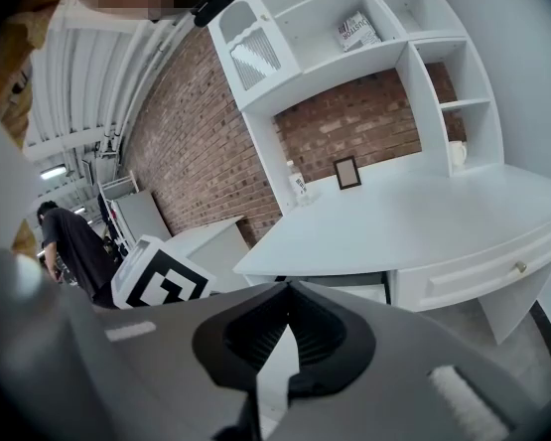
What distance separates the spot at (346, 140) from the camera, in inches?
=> 26.8
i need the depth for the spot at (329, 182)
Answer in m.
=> 0.753
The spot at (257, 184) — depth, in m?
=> 1.072
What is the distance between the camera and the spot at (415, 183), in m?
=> 0.415
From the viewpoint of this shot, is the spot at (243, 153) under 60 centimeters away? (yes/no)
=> no
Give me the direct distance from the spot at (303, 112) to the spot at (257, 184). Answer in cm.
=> 57.0
